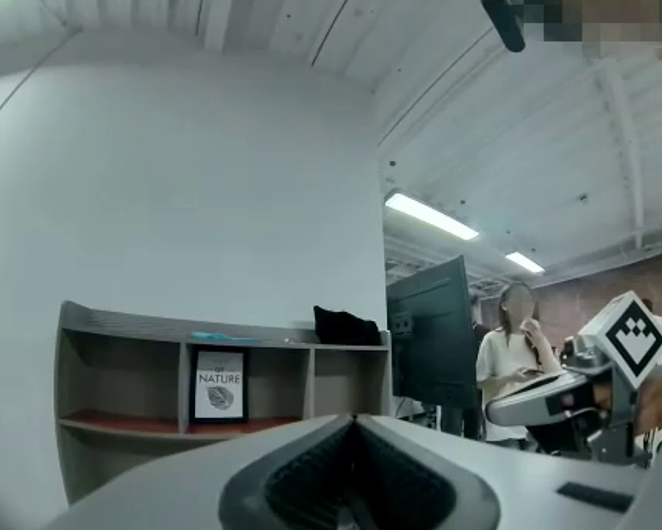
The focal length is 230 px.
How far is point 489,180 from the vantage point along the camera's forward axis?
203.5 centimetres

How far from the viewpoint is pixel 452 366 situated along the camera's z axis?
35.26 inches

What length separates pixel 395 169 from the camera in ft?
6.833

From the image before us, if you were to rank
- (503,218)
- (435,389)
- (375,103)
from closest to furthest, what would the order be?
(435,389), (375,103), (503,218)

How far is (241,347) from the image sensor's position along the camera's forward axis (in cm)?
59.9

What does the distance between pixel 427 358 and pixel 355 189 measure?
877 millimetres

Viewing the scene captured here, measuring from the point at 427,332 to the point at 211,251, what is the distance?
101.2 cm

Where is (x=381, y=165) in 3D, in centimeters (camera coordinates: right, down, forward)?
(44.6, -91.8, 204.5)

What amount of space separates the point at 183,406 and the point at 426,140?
7.146 feet

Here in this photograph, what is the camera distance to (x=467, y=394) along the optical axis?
2.582ft

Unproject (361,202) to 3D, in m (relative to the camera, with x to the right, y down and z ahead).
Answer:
(0.129, -0.273, 0.993)

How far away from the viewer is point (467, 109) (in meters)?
1.414

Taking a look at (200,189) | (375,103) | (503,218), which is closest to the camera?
(200,189)

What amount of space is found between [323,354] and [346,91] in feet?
4.776

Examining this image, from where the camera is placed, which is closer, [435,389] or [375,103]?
[435,389]

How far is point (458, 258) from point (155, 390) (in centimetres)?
124.1

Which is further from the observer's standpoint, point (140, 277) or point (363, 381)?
point (363, 381)

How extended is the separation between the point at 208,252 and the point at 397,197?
4.949 feet

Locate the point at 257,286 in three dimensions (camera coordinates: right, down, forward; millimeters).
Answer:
(-223, 62, 688)

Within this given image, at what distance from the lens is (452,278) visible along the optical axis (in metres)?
1.015

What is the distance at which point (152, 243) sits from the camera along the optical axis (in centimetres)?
59.8

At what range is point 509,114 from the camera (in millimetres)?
1351

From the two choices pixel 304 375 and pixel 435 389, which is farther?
pixel 435 389
